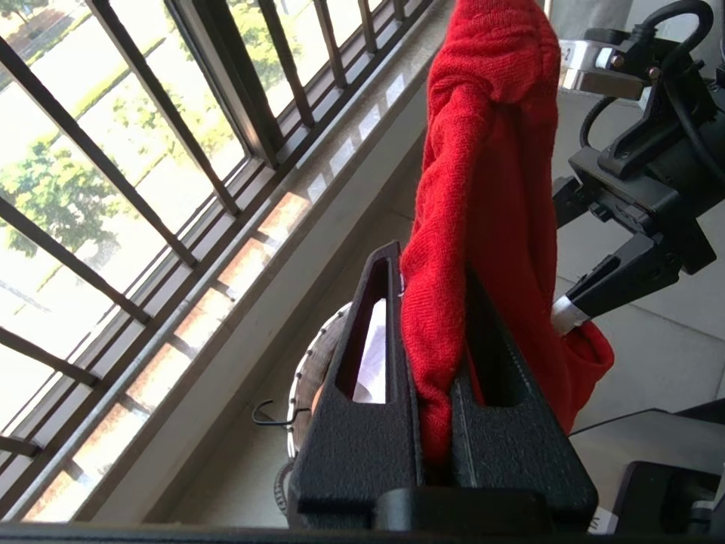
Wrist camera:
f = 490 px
### How far off is the point at 322,100 from whoever took this picture?
1.083 m

### Of the point at 150,491 and the point at 382,140, which is a longer way from the camera?
The point at 382,140

### Where along the depth axis is the point at 241,189, counting from the camera?
0.989 m

### Can you tell how far the point at 170,483 is from the camera?
0.969 m

### From the camera, how far is the point at 212,198?
0.971 m

### What is the depth value of the point at 273,349?
1.107 m

### Calculate the distance from the point at 273,349 to the point at 212,198.
0.359 m

